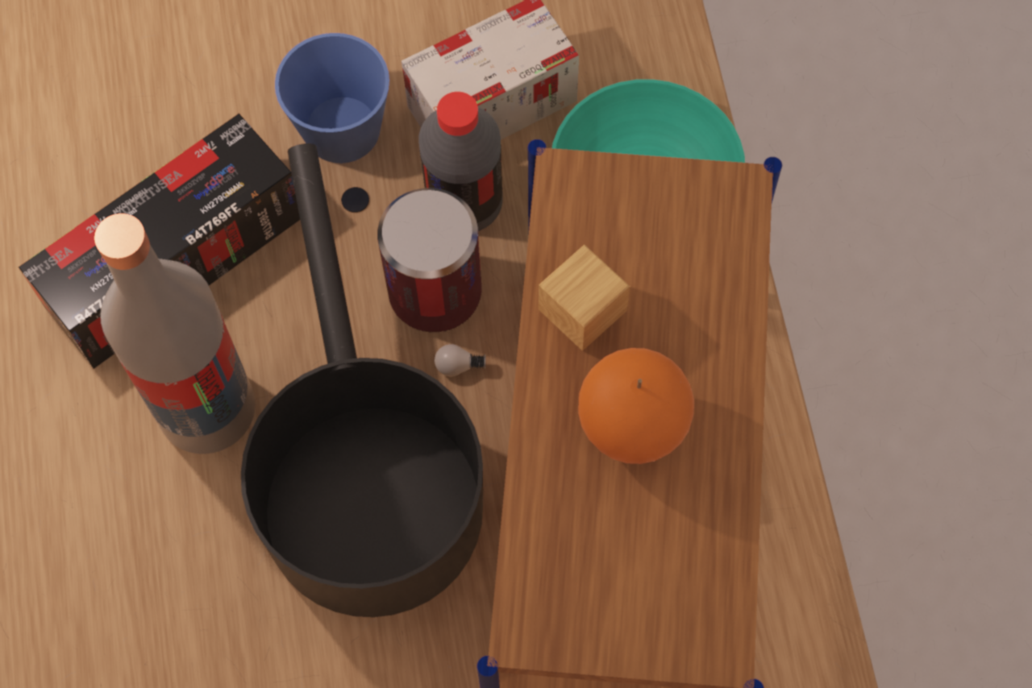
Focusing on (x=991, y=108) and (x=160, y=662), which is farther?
(x=991, y=108)

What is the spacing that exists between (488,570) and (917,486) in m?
0.848

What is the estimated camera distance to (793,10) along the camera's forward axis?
222.5 cm

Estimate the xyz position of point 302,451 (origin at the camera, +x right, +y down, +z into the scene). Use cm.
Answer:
(-16.2, 8.2, 131.3)

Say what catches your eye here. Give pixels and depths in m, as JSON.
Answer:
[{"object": "box", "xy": [181, 223], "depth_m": 1.306}]

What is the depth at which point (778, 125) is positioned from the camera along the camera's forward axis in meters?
2.161

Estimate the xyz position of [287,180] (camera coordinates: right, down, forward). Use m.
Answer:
(-0.175, -0.126, 1.327)

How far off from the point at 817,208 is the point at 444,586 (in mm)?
1010

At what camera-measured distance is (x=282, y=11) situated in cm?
146.8

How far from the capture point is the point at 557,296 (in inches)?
42.63

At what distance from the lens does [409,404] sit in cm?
130.4

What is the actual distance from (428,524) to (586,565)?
0.841 ft

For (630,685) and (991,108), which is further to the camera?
(991,108)

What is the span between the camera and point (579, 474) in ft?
3.546

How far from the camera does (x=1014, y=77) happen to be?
7.165ft

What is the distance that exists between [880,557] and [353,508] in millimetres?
850

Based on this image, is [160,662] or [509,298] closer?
[160,662]

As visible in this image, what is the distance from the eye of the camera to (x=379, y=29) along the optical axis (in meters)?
1.461
